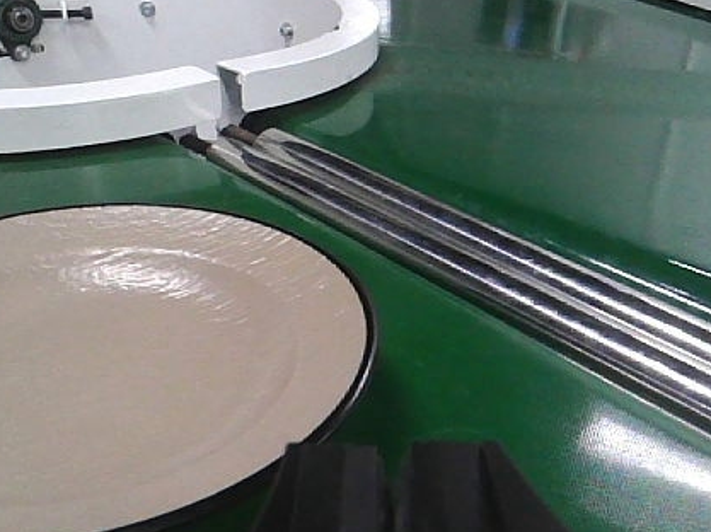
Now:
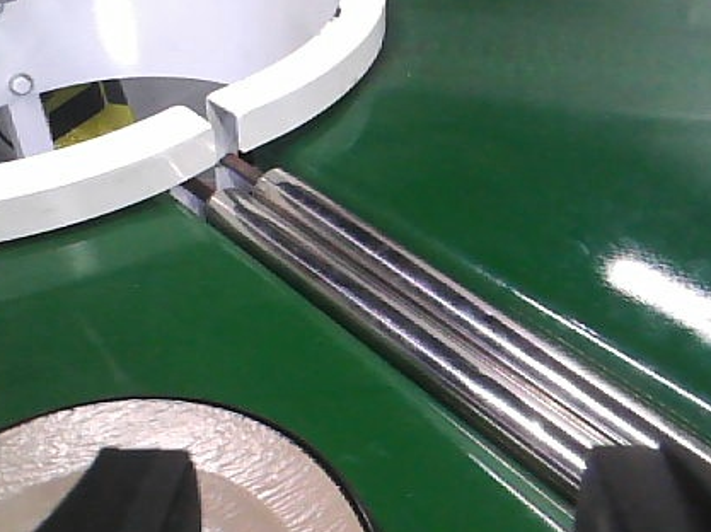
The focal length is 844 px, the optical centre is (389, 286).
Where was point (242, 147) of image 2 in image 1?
[246, 108]
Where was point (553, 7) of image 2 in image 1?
[529, 53]
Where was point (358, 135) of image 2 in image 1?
[351, 115]
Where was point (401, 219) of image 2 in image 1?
[388, 164]
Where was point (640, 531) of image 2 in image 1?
on the gripper
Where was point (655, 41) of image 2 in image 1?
[621, 76]
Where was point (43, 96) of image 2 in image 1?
hidden
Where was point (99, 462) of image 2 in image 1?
on the gripper
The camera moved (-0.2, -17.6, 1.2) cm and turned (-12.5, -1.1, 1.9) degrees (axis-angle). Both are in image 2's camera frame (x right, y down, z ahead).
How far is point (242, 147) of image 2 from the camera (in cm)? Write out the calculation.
In image 1: (246, 108)
Lens distortion: small
With the camera's turn undone = (246, 108) rotated by (12.5, 1.1, -1.9) degrees = (243, -91)
Parallax in y = -91 − 147 = -238 px
Pixels from centre = -91 − 286 = -377 px
Depth = (focal length × move down − pixels from centre × move ahead) / parallax = (844 × (-17.6) − (-377) × 1.2) / (-238) = (-14854.4 − (-452.4)) / (-238) = -14402 / (-238) = 60.5 cm
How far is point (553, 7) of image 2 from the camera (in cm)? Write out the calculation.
In image 1: (529, 53)
Lens distortion: small
With the camera's turn undone = (529, 53) rotated by (12.5, 1.1, -1.9) degrees = (548, -168)
Parallax in y = -168 − 7 = -175 px
Pixels from centre = -168 − 286 = -454 px
Depth = (focal length × move down − pixels from centre × move ahead) / parallax = (844 × (-17.6) − (-454) × 1.2) / (-175) = (-14854.4 − (-544.8)) / (-175) = -14309.6 / (-175) = 81.8 cm
